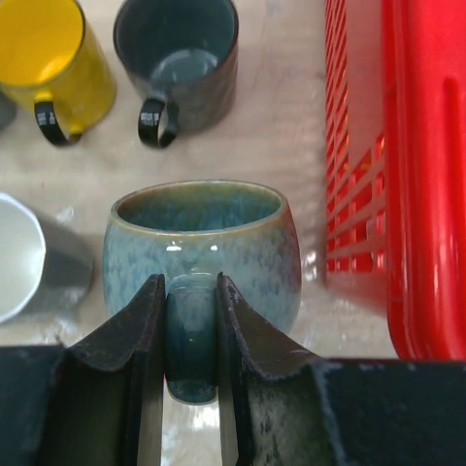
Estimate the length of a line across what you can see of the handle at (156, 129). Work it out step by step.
Real span ≈ 3.3 cm
Opposite edges: (152, 147), (164, 103)
Apparent span = √((164 − 152)² + (147 − 103)²) = 46 px
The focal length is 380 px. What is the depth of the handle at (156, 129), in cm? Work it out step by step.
Distance from the camera = focal length × real span / apparent span = 380 × 3.3 / 46 = 27.3 cm
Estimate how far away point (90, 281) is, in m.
0.315
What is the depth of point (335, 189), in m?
0.260
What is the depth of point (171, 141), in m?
0.335
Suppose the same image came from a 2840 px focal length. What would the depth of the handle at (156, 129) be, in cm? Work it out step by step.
Distance from the camera = focal length × real span / apparent span = 2840 × 3.3 / 46 = 203.7 cm
